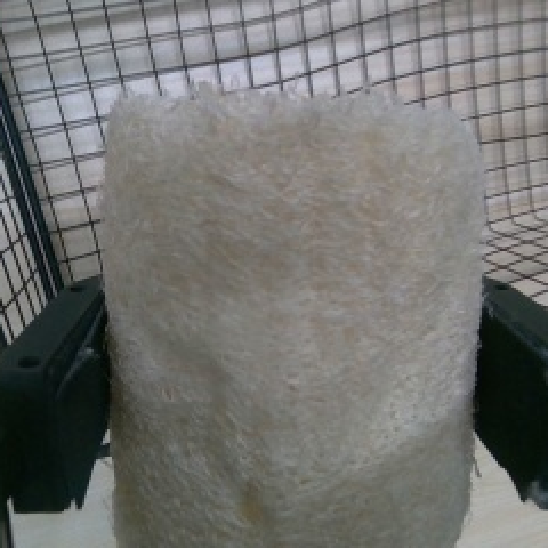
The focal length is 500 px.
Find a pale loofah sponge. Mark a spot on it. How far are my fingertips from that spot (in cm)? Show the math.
Where the fingertips would meet: pixel (277, 307), depth: about 11.4 cm
Pale loofah sponge: pixel (288, 332), depth: about 6.9 cm
Forward = object depth - fingertip depth = 6.9 - 11.4 = -4.5 cm
Right of the fingertips: about -0.2 cm
Down from the fingertips: about 0.1 cm
Distance = sqrt(forward^2 + right^2 + down^2) = sqrt((-4.5)^2 + (-0.2)^2 + 0.1^2) = 4.5 cm
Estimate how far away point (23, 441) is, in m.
0.066
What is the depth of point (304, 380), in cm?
6.9
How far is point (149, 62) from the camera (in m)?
0.193
